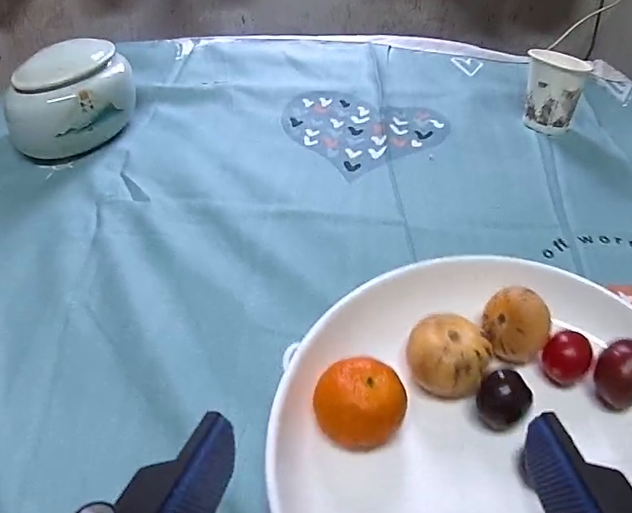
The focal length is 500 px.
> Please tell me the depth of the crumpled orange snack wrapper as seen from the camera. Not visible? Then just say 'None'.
None
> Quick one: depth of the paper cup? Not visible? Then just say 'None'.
474 millimeters
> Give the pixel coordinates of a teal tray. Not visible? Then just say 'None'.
None
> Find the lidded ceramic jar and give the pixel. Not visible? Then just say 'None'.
[71, 96]
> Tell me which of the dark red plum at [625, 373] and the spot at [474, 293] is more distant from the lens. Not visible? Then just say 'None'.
The spot at [474, 293]
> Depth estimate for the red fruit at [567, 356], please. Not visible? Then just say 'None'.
252 millimeters
